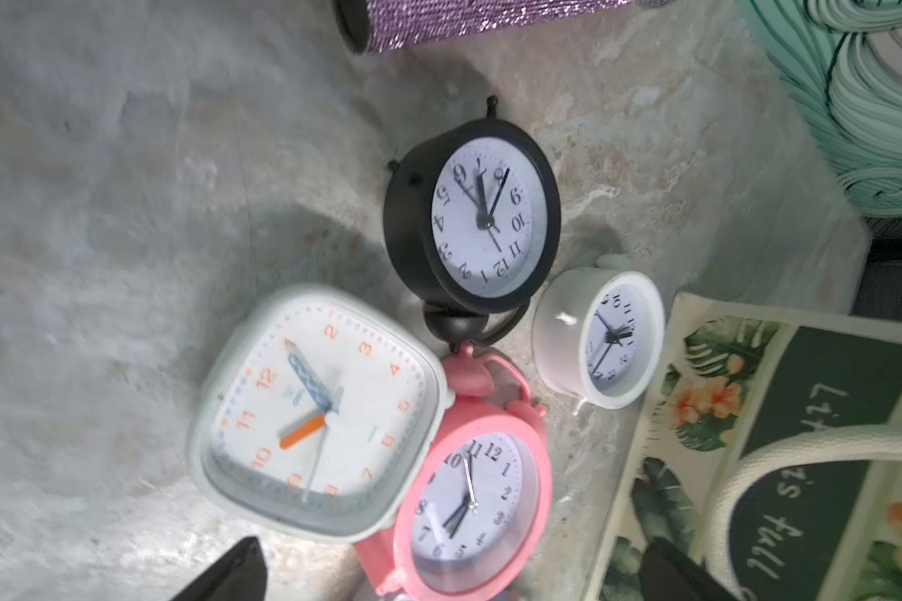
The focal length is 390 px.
Operator: If a wiper moved rightward across the whole photo, which would it pass later, the white clock seen at (597, 314) or the pink round alarm clock seen at (457, 544)?
Robot: the white clock
Operator: If you widened the canvas to add room next to the white clock seen at (597, 314) on the side away from the pink round alarm clock seen at (457, 544), which edge would you extend, right or left?
Robot: right
Operator: In standard image coordinates, where y grows downward, which of the white clock seen at (597, 314) or the black twin-bell alarm clock seen at (473, 200) has the smaller y value?
Robot: the black twin-bell alarm clock
